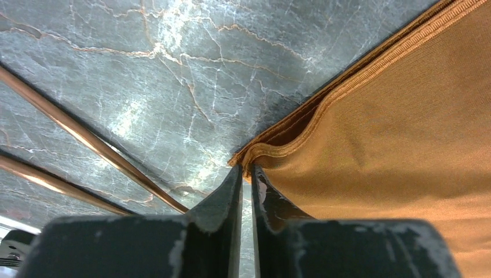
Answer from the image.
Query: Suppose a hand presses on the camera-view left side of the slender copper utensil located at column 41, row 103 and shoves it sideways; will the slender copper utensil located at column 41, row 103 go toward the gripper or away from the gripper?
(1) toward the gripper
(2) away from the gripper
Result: 1
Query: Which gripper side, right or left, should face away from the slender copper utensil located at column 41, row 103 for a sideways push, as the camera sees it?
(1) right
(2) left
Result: 1
